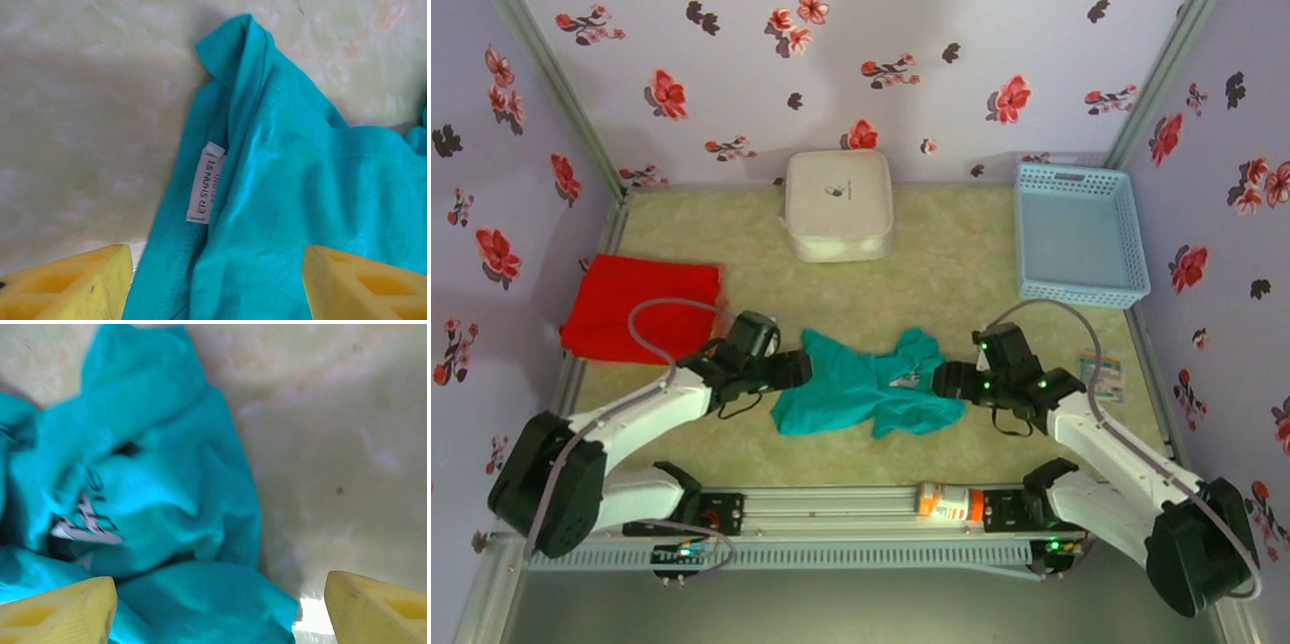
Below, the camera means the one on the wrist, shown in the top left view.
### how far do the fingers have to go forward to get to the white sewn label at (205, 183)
4.7 centimeters

